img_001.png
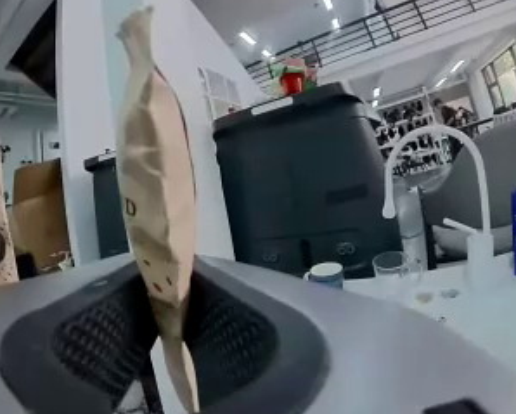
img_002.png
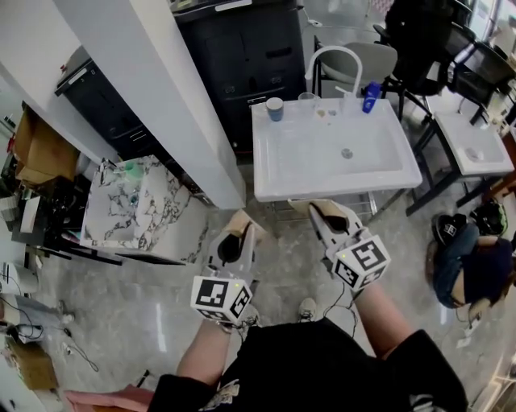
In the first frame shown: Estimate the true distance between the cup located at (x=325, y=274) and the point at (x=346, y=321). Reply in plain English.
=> Roughly 59.7 centimetres in a straight line.
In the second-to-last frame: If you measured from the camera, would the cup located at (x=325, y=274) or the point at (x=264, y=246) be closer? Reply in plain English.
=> Going with the cup located at (x=325, y=274).
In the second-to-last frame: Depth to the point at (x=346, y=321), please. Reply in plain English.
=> Its depth is about 6.7 centimetres.
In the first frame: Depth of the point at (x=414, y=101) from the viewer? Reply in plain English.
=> Estimated at 563.3 centimetres.
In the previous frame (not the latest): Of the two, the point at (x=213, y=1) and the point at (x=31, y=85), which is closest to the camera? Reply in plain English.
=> The point at (x=31, y=85) is closer.
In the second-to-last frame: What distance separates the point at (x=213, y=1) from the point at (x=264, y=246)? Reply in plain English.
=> The distance is about 665.3 centimetres.
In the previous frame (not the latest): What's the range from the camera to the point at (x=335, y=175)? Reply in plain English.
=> It's about 81.1 centimetres away.
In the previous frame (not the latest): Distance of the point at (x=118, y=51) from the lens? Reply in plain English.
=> It's about 62.9 centimetres away.
